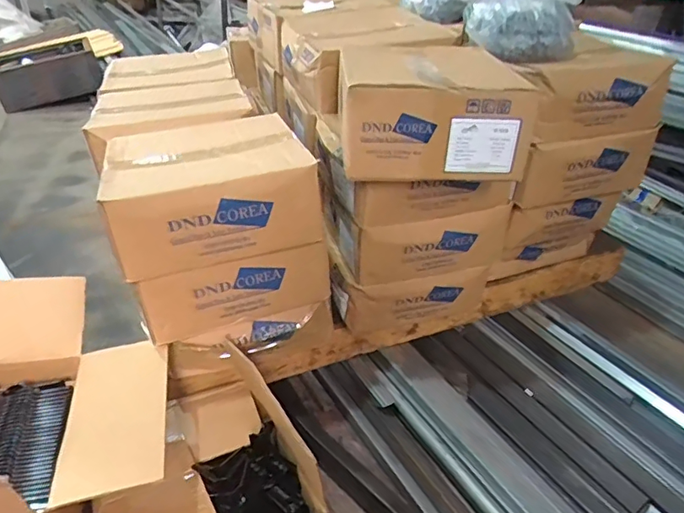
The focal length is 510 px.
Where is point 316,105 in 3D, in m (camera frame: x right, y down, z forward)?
(-0.051, -0.307, 1.040)

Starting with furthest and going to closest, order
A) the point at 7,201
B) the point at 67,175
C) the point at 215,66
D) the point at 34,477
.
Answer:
1. the point at 67,175
2. the point at 7,201
3. the point at 215,66
4. the point at 34,477

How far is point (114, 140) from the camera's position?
0.874 meters

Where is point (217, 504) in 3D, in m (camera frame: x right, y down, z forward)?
(-0.187, 0.370, 0.768)

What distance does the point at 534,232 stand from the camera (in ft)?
3.610

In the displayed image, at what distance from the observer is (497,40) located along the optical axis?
0.950 metres

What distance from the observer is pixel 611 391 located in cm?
107.0

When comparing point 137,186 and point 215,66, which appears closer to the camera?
point 137,186

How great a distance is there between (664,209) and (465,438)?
152.9cm

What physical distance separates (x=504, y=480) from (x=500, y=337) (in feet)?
1.245

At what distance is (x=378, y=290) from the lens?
0.969 metres

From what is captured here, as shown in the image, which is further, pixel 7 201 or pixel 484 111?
pixel 7 201

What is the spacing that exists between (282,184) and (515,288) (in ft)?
2.397

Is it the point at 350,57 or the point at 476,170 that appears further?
the point at 350,57

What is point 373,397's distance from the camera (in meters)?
1.051

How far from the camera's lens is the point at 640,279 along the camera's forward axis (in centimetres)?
154.1

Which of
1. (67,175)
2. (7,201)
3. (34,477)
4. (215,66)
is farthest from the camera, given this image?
(67,175)

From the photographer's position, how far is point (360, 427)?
1.026 metres

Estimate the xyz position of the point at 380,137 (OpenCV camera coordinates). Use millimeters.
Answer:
(56, -173, 745)

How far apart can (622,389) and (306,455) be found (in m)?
0.735

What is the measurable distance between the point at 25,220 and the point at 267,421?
122.9cm

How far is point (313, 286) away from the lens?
89.1 cm

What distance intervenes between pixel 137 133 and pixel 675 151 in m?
2.077
